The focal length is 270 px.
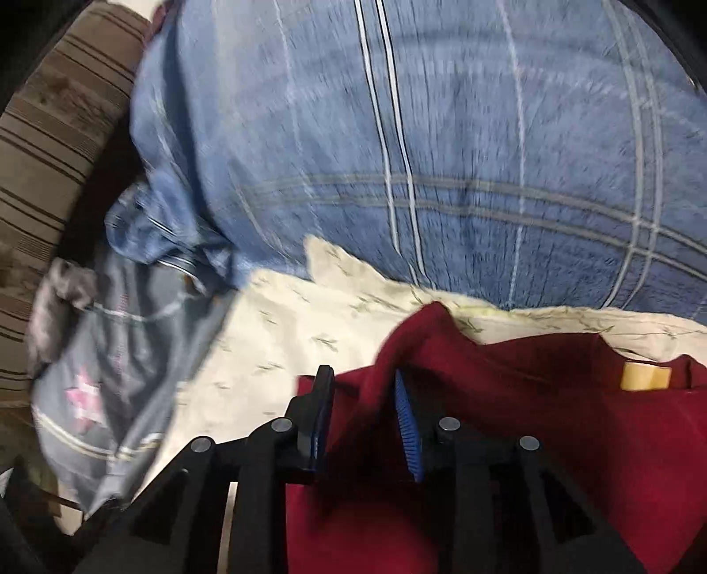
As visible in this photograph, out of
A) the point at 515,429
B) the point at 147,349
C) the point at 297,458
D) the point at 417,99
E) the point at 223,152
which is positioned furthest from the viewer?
the point at 147,349

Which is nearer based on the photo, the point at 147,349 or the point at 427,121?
the point at 427,121

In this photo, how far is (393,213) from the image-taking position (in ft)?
0.51

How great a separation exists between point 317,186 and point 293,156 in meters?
0.03

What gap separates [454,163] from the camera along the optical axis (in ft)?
0.39

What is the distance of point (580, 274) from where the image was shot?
110mm

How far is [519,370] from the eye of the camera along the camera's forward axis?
102 millimetres

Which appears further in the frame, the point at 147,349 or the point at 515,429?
the point at 147,349

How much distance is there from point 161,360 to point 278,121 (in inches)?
10.62

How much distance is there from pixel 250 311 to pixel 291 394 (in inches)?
3.68

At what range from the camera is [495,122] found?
9.6 centimetres

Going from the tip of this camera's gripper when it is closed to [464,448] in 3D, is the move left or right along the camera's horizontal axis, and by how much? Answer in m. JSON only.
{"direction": "right", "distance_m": 0.028}

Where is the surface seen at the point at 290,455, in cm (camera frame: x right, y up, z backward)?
(-1.9, -4.4, -6.7)

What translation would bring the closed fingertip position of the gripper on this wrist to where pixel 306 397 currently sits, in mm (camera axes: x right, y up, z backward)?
(-19, 2, 37)

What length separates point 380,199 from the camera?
0.15 metres

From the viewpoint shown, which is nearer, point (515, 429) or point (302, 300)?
point (515, 429)

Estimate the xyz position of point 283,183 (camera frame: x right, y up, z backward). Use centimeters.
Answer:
(-5.6, 8.9, -18.4)

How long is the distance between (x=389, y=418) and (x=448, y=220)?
10.6 cm

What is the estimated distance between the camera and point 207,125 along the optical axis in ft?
0.65

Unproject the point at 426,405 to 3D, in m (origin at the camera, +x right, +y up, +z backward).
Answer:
(0.023, -0.034, -0.084)

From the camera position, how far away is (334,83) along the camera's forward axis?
0.408 ft

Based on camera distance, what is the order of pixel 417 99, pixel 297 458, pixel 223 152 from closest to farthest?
pixel 297 458
pixel 417 99
pixel 223 152

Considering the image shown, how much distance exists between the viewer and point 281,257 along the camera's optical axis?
23.9 cm

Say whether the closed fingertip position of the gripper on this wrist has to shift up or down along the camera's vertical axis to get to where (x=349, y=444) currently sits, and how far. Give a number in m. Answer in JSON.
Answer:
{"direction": "down", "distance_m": 0.022}

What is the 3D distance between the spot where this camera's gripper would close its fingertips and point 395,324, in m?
0.04

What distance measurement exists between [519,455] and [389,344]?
0.07 metres

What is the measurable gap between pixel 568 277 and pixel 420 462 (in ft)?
0.41
